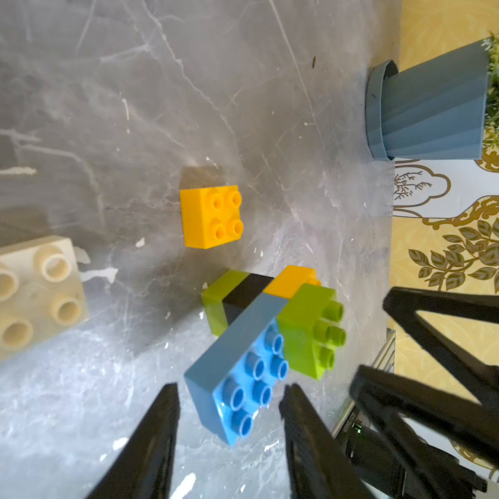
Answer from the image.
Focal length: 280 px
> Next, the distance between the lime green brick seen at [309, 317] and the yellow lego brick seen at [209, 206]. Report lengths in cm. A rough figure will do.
My estimate is 7 cm.
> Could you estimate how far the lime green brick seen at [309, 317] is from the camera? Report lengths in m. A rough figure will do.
Close to 0.14 m.
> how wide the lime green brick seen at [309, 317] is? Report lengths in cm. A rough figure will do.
Around 3 cm across.
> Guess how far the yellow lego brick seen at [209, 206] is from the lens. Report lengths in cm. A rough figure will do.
The yellow lego brick seen at [209, 206] sits about 15 cm away.
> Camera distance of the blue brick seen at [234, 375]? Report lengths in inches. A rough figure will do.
5 in from the camera.
